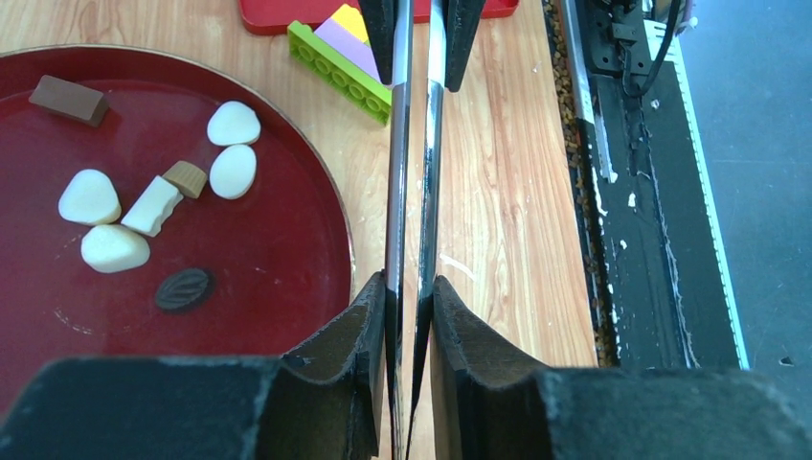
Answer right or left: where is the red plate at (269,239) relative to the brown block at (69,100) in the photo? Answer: Right.
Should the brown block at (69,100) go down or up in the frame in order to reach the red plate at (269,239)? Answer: Down.
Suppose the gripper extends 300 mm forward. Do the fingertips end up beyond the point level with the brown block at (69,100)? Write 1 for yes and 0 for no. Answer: 1
